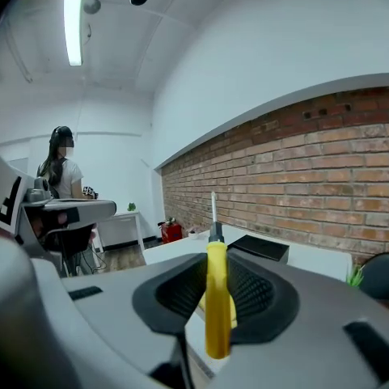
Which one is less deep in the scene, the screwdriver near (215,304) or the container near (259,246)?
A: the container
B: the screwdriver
B: the screwdriver
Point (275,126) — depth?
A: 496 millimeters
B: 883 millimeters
A: 496 millimeters
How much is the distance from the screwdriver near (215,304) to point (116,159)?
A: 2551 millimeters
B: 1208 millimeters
A: 2551 millimeters
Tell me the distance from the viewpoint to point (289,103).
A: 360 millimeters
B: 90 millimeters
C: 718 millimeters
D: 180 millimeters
A: 360 millimeters
